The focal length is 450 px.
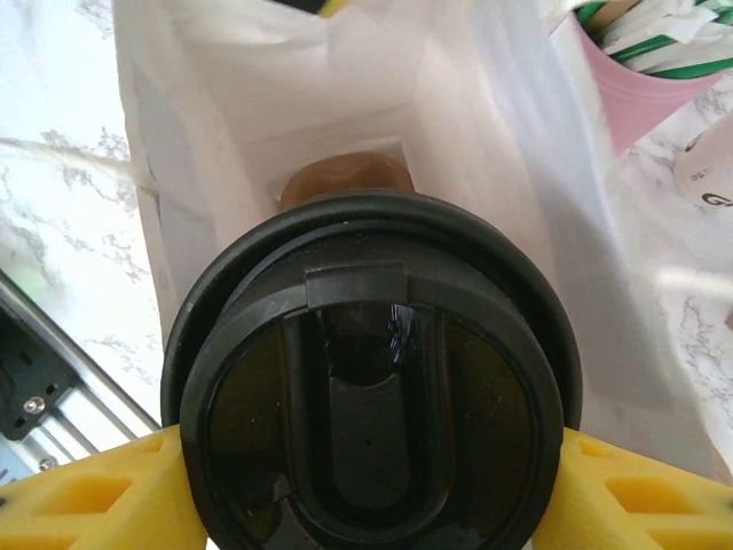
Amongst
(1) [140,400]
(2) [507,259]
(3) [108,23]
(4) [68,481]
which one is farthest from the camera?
(3) [108,23]

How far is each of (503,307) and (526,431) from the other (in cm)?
2.3

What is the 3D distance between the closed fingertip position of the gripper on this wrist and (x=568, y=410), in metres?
0.044

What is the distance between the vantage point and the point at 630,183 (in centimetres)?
39.3

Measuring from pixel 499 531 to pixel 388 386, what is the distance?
0.034m

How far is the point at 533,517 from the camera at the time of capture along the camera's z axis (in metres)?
0.083

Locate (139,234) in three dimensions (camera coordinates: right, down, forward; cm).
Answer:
(-20.1, -3.9, 39.7)

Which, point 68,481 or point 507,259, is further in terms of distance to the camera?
point 507,259

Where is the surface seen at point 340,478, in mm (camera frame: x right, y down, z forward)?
(-5, 38, 86)

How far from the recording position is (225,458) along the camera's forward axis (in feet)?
0.274

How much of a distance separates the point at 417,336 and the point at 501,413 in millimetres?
21

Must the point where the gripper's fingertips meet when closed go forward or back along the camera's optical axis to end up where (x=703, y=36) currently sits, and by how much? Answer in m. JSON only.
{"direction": "forward", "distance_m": 0.097}

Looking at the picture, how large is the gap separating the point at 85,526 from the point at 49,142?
18.19 inches

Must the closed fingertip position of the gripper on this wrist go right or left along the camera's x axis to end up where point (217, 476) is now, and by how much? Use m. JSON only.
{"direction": "left", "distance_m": 0.028}

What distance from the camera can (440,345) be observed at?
80 millimetres

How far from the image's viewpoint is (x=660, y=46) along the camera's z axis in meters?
0.214

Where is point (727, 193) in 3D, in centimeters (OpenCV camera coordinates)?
(28.2, -6.7, 34.9)

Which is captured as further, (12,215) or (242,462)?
(12,215)

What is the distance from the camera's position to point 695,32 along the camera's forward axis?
0.184 m

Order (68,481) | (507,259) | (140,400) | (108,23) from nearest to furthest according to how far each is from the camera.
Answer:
(68,481)
(507,259)
(140,400)
(108,23)

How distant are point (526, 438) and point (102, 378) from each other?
0.397 metres

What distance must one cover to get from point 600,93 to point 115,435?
435 mm

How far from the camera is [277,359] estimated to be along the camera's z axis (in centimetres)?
8.3

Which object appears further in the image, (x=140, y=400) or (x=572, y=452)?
(x=140, y=400)

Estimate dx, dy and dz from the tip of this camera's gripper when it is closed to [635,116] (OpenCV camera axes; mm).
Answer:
(163, -134, 179)

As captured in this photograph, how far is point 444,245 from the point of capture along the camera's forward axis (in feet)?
0.300

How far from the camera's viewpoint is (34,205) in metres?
0.403
